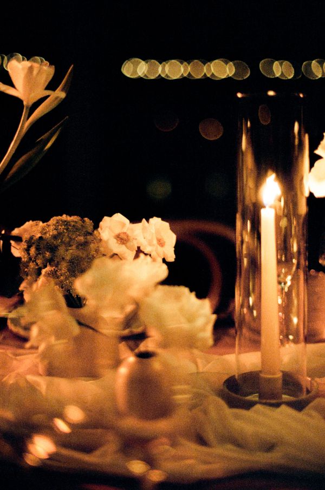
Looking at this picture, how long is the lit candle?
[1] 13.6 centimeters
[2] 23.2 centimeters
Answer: 2
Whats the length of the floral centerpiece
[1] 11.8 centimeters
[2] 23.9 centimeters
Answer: 2
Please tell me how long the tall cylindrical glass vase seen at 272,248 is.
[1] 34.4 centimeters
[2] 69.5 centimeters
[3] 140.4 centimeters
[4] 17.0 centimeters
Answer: 1
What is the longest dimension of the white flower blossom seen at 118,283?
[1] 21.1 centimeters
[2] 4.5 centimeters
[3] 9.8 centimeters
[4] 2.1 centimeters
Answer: 3
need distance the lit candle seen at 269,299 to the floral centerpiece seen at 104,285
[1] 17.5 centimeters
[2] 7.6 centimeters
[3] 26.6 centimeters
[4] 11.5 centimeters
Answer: 1
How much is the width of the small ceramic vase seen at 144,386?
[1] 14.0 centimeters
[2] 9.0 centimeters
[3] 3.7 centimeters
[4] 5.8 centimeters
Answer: 4
